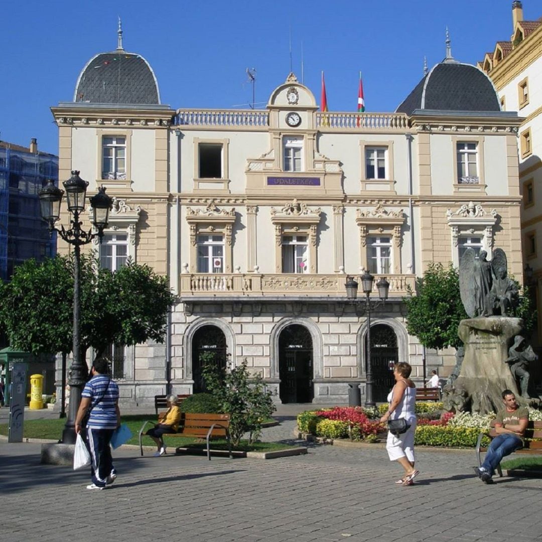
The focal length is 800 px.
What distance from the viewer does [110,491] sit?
1062cm

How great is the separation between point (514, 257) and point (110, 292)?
18847 millimetres

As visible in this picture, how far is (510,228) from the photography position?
117ft

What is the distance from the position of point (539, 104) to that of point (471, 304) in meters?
26.4

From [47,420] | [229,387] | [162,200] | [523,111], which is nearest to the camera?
[229,387]

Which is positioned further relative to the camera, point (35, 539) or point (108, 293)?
point (108, 293)

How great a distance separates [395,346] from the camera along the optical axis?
34.7 meters

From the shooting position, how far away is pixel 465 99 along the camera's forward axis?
36.8 metres

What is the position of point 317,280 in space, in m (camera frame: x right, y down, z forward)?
(1.99, 0.39, 34.03)

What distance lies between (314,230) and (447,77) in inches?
393

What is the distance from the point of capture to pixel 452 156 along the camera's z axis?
118 ft

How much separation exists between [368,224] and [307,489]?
24.8 m

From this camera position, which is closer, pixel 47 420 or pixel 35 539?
pixel 35 539

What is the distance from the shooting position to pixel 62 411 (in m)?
27.3

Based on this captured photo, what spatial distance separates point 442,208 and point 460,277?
56.4 feet

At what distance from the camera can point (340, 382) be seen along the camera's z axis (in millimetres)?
33875

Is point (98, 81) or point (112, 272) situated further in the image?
point (98, 81)

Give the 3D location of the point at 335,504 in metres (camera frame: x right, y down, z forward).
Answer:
(0.78, 2.82, 9.71)

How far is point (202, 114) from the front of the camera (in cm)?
3528

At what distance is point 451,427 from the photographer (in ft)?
52.5

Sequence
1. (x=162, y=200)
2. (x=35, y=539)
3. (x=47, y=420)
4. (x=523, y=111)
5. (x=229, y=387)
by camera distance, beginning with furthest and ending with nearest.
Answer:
(x=523, y=111) > (x=162, y=200) > (x=47, y=420) > (x=229, y=387) > (x=35, y=539)

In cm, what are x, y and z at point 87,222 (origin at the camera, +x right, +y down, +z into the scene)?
(-773, -206, 3378)

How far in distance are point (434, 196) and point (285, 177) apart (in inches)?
261
